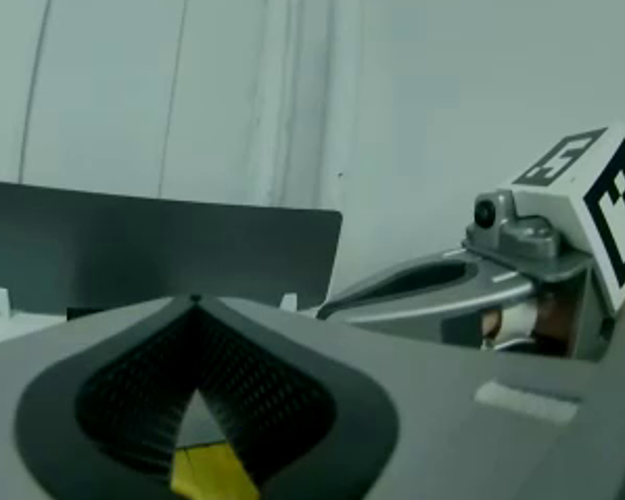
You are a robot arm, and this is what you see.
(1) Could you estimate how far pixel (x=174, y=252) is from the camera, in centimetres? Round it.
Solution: 56 cm
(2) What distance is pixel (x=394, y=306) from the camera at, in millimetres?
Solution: 163 mm
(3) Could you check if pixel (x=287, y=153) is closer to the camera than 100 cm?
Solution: yes
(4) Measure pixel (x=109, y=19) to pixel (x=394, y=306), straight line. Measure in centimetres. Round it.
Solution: 70 cm
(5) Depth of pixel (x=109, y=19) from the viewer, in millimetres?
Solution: 431 mm
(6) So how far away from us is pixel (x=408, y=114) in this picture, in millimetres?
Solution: 861 mm
